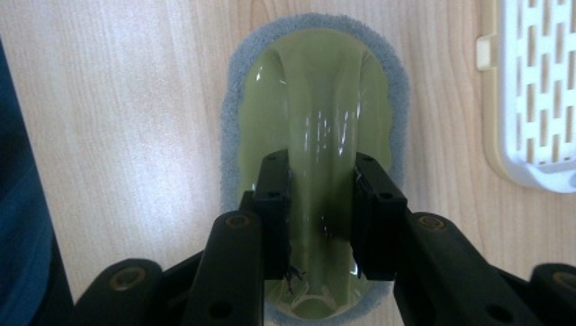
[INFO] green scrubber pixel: (315, 128)
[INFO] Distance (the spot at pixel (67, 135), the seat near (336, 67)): no seat in view
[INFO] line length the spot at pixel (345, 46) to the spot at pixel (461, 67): 124 millimetres
